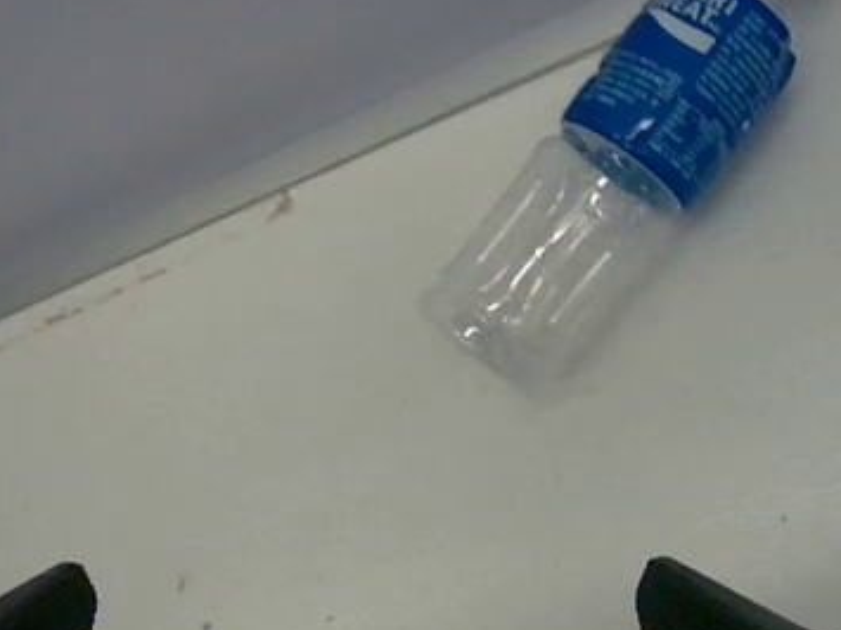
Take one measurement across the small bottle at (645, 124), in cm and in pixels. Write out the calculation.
Actual size ≈ 6.0 cm
Edges: (588, 82), (715, 177)
Size in the image = √((715 - 588)² + (177 - 82)²) = 159 px
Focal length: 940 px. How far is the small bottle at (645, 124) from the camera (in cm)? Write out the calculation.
Distance from the camera = focal length × actual size / size in the image = 940 × 6.0 / 159 = 35.5 cm
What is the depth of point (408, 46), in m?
0.432
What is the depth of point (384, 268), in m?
0.446
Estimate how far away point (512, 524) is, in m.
0.404
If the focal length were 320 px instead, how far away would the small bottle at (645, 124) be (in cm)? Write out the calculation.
Distance from the camera = focal length × actual size / size in the image = 320 × 6.0 / 159 = 12.1 cm
